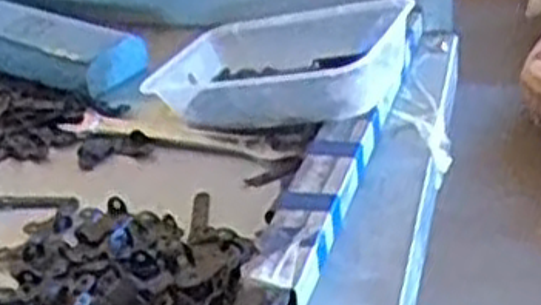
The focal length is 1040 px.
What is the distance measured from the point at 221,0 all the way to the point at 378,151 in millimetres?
210

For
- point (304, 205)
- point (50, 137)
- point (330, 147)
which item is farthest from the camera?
point (50, 137)

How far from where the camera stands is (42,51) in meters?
0.74

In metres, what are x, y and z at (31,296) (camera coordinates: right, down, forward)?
(-0.116, 0.071, 0.528)

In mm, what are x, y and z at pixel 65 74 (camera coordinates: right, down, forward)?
(-139, -53, 734)

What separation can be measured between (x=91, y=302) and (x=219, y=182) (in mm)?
133

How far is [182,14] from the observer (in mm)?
803

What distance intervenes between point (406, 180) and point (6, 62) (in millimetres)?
321

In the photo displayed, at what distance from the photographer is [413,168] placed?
60.9 cm

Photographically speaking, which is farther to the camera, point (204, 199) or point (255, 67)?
point (255, 67)

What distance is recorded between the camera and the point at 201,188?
2.025ft

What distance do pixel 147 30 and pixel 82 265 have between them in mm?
325

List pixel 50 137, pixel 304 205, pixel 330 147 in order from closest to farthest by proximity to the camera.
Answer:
1. pixel 304 205
2. pixel 330 147
3. pixel 50 137

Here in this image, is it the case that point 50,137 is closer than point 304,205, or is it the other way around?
point 304,205

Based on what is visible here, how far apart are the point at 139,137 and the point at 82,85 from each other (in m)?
0.08

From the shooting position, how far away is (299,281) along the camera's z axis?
1.656 ft

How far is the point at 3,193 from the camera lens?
0.63 m

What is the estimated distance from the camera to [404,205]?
0.57 meters

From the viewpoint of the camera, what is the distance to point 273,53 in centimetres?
71.6

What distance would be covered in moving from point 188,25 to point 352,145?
9.80 inches

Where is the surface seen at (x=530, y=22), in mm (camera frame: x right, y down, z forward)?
(654, -329, 2556)

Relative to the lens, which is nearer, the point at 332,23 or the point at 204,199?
the point at 204,199

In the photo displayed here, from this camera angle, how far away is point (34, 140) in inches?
26.57
